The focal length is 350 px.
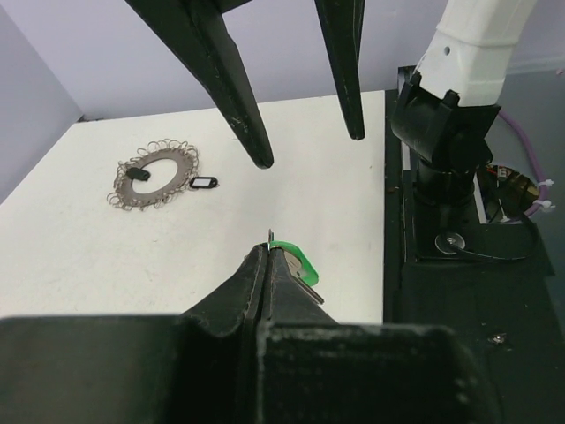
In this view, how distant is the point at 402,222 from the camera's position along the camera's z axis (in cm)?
41.9

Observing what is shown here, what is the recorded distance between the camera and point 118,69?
0.73 meters

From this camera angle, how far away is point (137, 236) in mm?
510

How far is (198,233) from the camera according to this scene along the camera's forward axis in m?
0.48

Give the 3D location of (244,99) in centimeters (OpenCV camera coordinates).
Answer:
(-1.4, -4.5, 13.3)

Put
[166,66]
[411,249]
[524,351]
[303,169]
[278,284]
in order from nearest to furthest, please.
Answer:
[278,284], [524,351], [411,249], [303,169], [166,66]

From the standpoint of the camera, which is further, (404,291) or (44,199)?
(44,199)

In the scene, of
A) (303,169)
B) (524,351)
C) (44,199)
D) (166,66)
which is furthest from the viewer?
(166,66)

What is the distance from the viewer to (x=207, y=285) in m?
0.42

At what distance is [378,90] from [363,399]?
2.306 ft

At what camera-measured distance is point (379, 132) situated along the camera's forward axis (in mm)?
532

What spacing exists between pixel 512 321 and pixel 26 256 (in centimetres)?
65.2

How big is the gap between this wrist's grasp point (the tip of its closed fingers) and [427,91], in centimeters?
25.9

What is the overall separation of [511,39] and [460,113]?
0.07m

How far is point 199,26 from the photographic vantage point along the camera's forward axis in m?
0.11

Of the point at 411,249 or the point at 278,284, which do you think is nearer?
the point at 278,284

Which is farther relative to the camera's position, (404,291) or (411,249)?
(411,249)

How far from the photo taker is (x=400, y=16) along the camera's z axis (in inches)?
21.95

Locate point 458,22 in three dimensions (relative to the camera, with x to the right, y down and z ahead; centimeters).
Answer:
(14.4, -15.7, 27.8)

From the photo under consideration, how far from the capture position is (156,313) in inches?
16.39

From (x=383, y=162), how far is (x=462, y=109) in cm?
19.0

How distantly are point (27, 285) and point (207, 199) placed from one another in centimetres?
28.6

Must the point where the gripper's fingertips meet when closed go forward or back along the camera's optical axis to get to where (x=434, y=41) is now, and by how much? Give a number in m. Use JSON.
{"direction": "forward", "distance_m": 0.154}

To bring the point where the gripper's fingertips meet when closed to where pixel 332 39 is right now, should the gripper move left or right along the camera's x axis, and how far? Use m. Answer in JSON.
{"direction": "right", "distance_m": 0.022}

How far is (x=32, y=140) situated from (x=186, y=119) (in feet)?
1.13

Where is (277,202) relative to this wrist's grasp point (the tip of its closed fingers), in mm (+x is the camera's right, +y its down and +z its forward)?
(1, -36, 337)

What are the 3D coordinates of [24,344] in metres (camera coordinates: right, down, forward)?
(-0.024, 0.012, 0.033)
